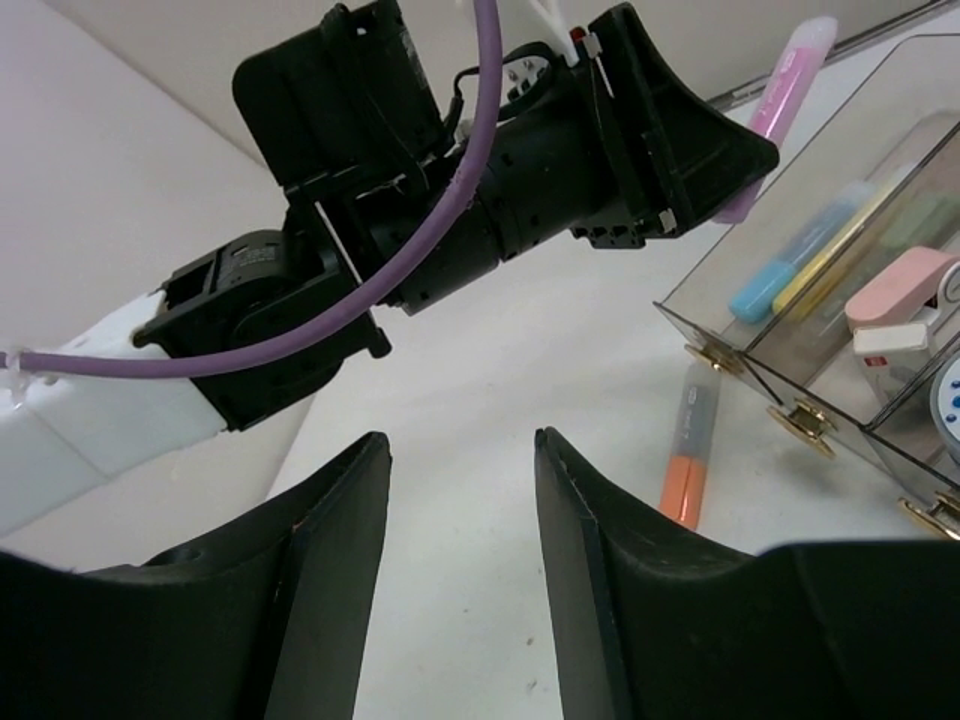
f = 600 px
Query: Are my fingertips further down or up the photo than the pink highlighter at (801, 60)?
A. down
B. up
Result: A
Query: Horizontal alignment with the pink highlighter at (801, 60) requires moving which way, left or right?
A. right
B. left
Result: A
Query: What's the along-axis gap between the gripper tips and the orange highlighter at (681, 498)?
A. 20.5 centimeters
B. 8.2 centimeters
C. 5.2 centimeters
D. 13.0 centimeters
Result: B
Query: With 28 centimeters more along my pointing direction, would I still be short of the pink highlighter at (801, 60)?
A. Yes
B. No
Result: B
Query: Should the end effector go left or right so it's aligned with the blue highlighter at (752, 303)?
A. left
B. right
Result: B
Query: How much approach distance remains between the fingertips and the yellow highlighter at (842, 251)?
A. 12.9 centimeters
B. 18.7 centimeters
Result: B
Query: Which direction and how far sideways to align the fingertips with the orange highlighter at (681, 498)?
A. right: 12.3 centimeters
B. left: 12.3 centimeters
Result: A
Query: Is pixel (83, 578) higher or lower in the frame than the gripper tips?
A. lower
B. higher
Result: A
